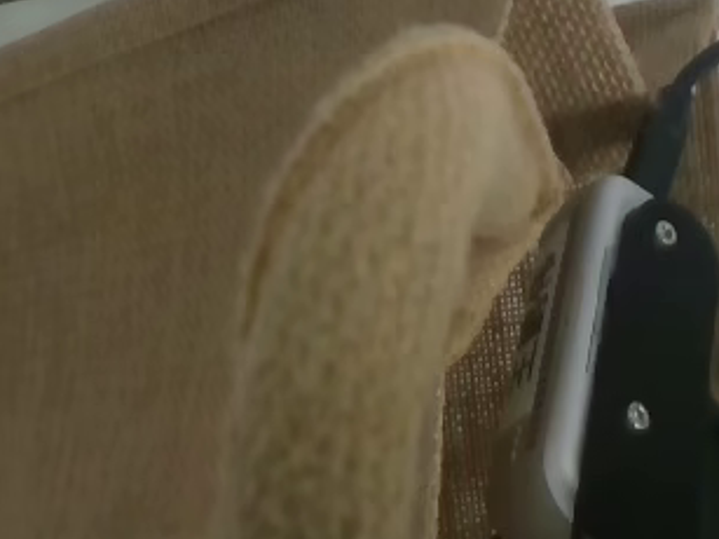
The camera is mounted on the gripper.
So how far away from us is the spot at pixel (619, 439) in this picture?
260 millimeters

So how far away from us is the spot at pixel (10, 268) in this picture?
453 millimeters

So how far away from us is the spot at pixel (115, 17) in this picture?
438 millimeters

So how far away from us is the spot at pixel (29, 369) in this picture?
438 millimeters

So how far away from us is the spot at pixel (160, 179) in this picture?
418 millimeters

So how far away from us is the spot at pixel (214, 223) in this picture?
399 millimeters

